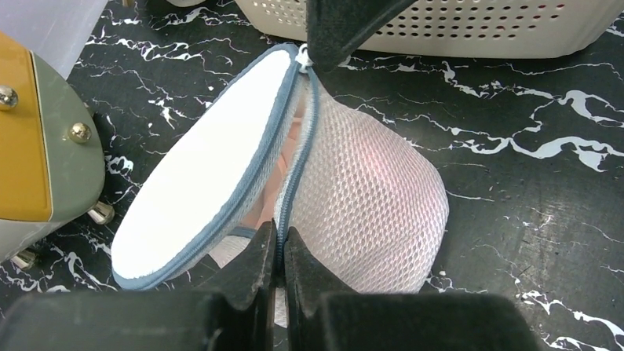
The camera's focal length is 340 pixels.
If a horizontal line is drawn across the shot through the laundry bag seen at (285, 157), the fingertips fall below it.
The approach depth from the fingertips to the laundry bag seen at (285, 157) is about 2.4 cm.
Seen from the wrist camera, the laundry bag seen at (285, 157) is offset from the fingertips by 0.2 cm to the right.
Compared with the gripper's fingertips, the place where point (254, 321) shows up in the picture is lower.
